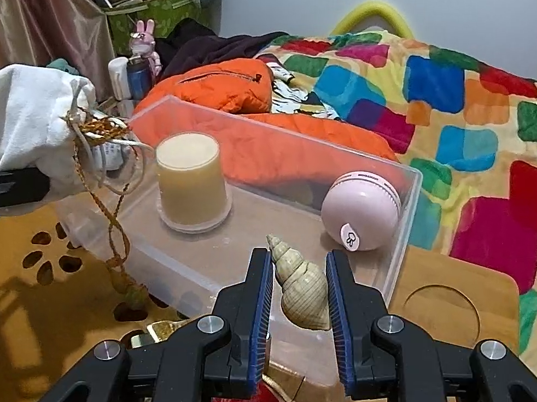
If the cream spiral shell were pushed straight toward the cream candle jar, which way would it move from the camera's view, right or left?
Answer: Left.
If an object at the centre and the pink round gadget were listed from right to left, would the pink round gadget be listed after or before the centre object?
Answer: Before.
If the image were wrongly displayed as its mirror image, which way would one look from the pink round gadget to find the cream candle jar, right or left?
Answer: Right.
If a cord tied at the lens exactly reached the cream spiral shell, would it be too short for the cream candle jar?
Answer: Yes.
